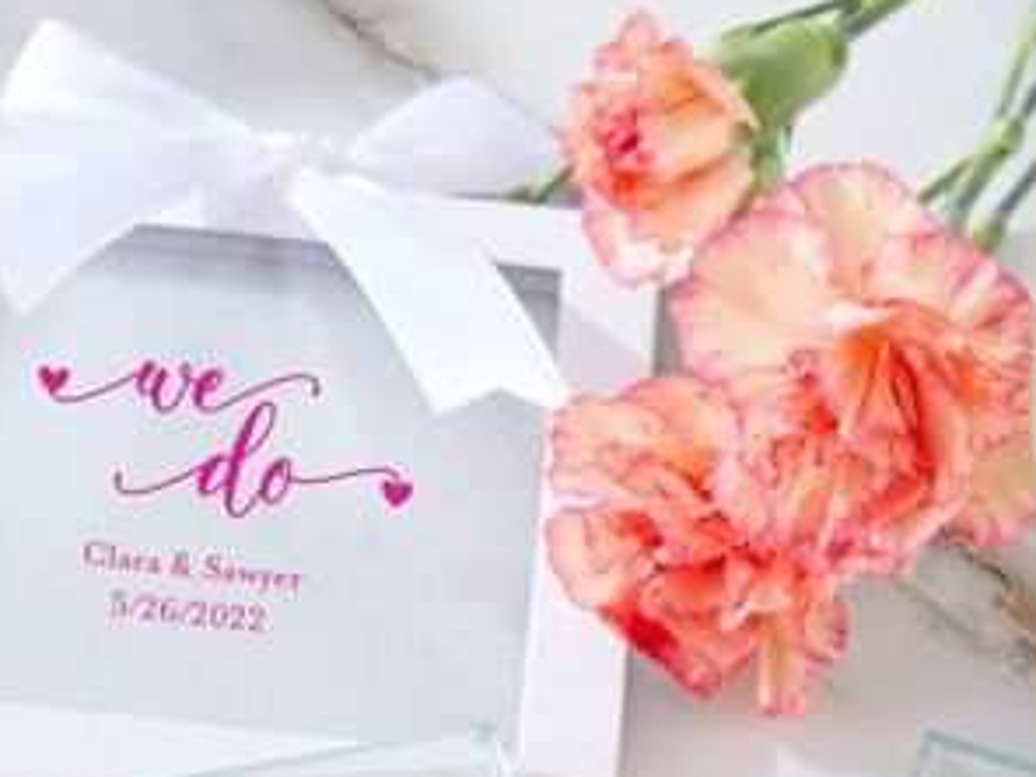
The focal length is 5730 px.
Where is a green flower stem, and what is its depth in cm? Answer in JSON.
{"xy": [1023, 57], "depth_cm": 62.4}
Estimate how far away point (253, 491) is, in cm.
62.3
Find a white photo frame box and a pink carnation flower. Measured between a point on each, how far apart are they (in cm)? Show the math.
White photo frame box: at (162, 516), depth ~ 62.0 cm
Pink carnation flower: at (873, 358), depth ~ 58.7 cm
Gap in the image plane ~ 7.7 cm
Depth gap = 62.0 - 58.7 = 3.3 cm
Distance = sqrt(gap in the image plane**2 + depth gap**2) = sqrt(7.7**2 + 3.3**2) = 8.4 cm
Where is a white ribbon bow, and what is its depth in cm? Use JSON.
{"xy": [309, 176], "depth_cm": 64.3}
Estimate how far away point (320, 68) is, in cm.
67.6
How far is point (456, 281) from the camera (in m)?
0.63
